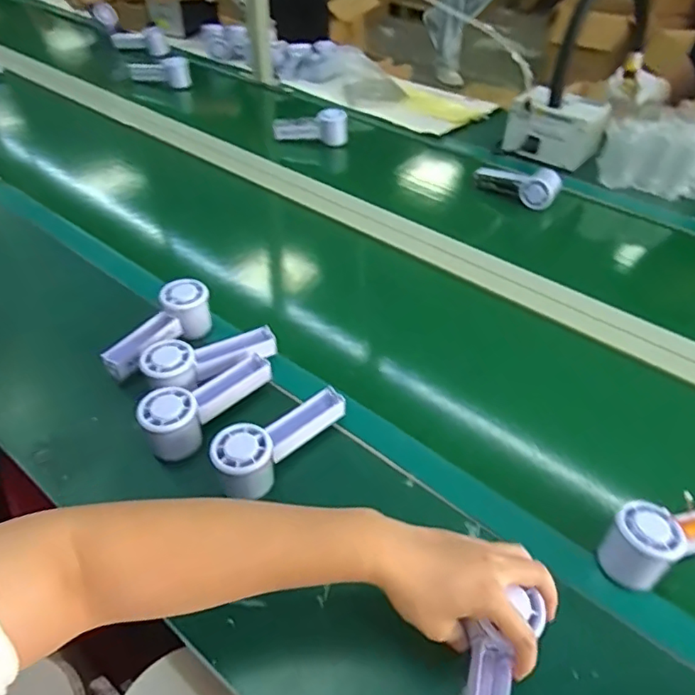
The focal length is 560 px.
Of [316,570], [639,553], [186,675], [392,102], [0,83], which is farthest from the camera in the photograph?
[0,83]

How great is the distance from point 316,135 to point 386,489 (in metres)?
0.824

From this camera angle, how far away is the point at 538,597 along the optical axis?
17.17 inches

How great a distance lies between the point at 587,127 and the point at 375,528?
3.388 feet

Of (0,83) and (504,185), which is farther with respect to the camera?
(0,83)

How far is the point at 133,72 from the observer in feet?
5.001

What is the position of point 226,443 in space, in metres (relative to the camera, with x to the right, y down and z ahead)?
(-0.117, 0.093, 0.551)

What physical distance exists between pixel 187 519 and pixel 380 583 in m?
0.147

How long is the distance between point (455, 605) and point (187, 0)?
6.029 feet

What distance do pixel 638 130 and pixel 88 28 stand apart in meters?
1.903

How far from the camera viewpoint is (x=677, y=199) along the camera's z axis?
3.558 ft

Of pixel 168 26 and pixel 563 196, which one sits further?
pixel 168 26

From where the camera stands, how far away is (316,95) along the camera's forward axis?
5.075 ft

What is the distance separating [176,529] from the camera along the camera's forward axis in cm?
39.9

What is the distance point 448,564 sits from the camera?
40.9cm

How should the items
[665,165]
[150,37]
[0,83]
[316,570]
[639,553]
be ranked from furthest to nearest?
[150,37] > [0,83] > [665,165] > [639,553] > [316,570]

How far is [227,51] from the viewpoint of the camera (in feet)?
5.514

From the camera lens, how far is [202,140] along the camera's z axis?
1230 mm

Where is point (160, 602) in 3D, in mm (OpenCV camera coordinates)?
(-132, 180, 402)

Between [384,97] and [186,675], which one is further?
[384,97]

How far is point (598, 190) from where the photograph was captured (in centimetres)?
112.3

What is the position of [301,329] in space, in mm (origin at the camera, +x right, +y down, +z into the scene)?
(-132, -51, 1627)

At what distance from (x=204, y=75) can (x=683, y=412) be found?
1576 mm
